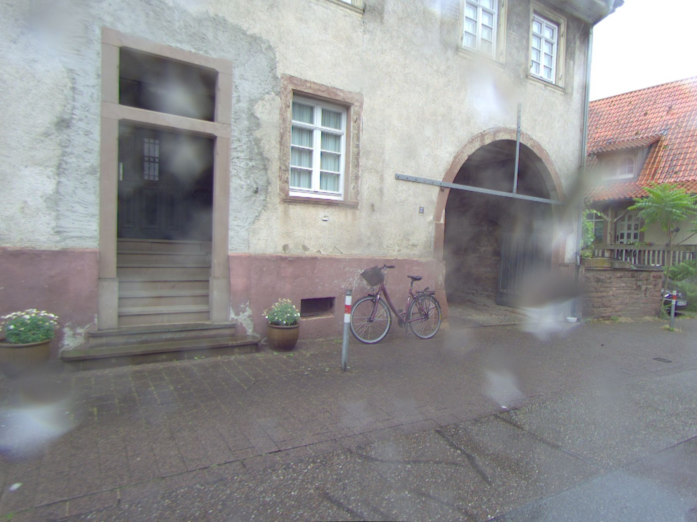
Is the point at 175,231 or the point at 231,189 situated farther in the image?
the point at 175,231

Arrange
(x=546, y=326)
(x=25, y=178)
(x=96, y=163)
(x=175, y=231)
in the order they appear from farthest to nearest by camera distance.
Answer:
(x=546, y=326), (x=175, y=231), (x=96, y=163), (x=25, y=178)

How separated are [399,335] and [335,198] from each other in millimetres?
2391

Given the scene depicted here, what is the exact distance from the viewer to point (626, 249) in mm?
16900

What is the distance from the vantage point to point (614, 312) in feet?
35.2

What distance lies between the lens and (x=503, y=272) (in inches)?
433

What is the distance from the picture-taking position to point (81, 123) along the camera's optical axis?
494 centimetres

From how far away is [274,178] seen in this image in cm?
612

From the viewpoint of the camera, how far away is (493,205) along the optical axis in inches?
447

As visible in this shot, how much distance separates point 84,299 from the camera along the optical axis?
4979 mm

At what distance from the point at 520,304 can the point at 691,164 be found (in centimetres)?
1223

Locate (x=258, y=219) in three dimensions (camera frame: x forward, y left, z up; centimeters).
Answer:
(601, 124, 56)

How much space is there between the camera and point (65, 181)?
4.88 meters

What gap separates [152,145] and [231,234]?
8.17ft

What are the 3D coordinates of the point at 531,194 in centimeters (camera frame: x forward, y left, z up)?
(913, -395, 138)

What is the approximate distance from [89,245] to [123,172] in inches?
87.1

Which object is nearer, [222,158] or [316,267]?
[222,158]

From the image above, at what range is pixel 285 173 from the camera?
626 centimetres

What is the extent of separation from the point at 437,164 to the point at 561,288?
4.67 meters

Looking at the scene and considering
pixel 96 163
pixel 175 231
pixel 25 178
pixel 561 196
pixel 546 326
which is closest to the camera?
pixel 25 178

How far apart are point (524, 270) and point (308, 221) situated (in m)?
6.45

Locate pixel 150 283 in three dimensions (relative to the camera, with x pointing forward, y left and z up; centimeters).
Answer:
(608, 275, -30)
